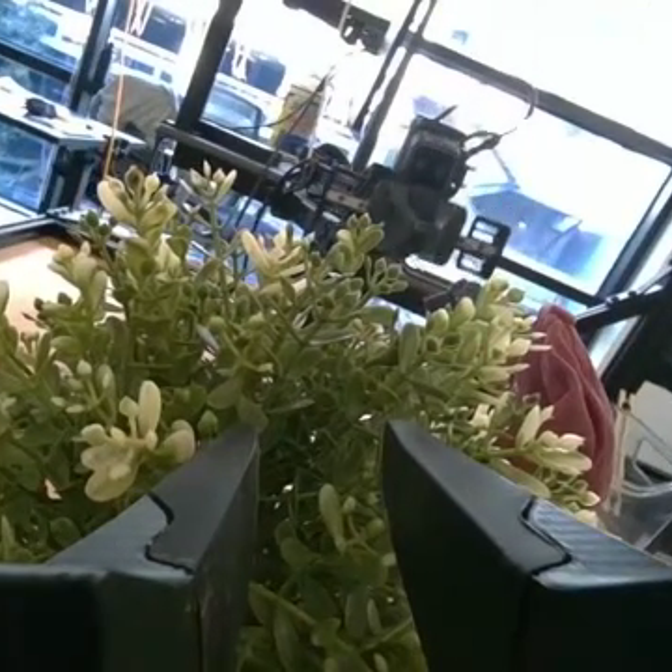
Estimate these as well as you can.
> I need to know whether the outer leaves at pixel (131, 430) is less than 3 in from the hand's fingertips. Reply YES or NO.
YES
